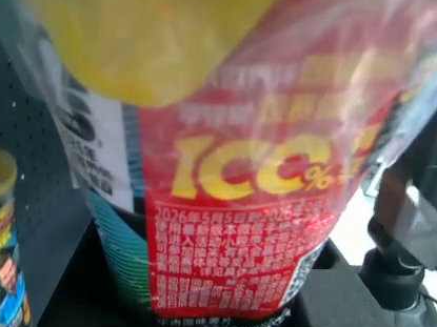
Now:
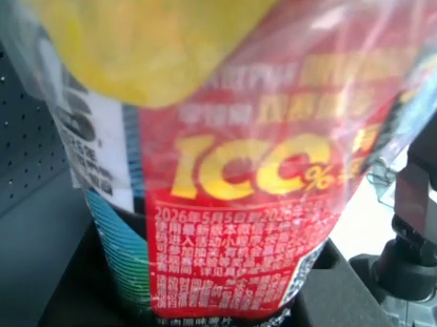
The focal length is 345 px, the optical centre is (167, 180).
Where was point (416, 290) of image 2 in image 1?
[399, 300]
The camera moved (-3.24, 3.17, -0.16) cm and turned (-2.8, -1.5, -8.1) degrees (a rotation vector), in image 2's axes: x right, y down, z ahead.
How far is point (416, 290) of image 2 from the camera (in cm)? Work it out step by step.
Same point in image 1: (399, 300)
Lens distortion: too large to triangulate
Depth by eye ≈ 43.0 cm
